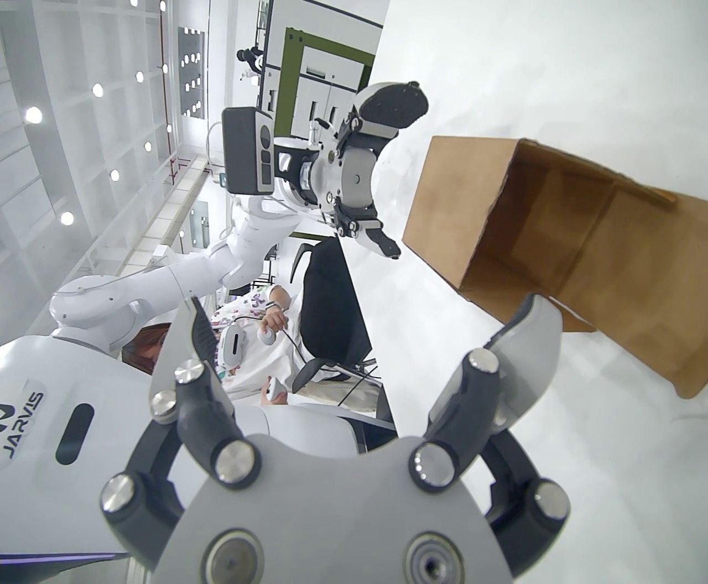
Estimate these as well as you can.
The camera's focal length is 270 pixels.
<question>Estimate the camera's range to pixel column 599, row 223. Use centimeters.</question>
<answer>14</answer>
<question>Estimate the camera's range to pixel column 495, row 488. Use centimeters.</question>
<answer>7</answer>
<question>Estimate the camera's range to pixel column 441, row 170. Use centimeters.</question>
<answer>17</answer>
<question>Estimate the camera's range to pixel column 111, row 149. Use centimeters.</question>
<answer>472</answer>
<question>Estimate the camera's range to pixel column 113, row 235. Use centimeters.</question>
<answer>503</answer>
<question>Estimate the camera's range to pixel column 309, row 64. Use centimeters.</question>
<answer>138</answer>
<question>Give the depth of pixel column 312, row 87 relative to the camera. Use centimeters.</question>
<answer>145</answer>
